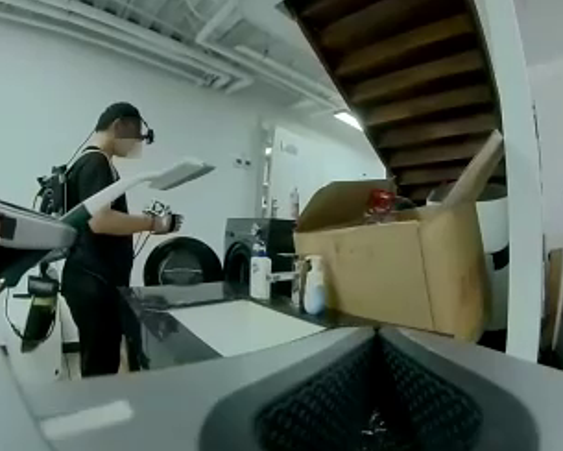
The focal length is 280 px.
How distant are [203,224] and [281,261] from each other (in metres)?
2.07

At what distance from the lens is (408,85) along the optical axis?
1788 mm

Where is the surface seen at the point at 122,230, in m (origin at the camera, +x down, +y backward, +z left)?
(0.029, -1.233, 0.689)

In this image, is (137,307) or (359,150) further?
(359,150)

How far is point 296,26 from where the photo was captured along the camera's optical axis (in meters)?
1.91

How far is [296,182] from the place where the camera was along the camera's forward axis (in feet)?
11.70

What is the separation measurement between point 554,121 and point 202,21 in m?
2.94

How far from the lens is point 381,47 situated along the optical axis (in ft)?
5.66

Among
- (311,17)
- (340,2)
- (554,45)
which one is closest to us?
(340,2)

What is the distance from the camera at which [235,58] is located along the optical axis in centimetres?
235.2

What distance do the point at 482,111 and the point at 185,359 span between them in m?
2.35

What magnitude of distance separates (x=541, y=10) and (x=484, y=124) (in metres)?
2.31

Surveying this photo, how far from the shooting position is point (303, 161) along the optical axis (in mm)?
3623

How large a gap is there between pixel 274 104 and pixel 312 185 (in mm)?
1152

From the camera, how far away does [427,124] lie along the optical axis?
6.832 ft

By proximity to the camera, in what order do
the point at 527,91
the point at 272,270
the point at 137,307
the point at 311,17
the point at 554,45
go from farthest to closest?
the point at 554,45 → the point at 311,17 → the point at 272,270 → the point at 137,307 → the point at 527,91

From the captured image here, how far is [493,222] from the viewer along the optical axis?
1169 millimetres

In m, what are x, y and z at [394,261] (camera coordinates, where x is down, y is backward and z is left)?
(0.096, -0.664, -0.277)

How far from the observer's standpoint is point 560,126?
1.21m

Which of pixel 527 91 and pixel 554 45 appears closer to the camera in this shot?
pixel 527 91

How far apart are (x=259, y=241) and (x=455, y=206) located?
1072 mm

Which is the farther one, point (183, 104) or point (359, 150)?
point (359, 150)

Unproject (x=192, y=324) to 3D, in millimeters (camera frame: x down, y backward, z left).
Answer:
(256, -758, 239)
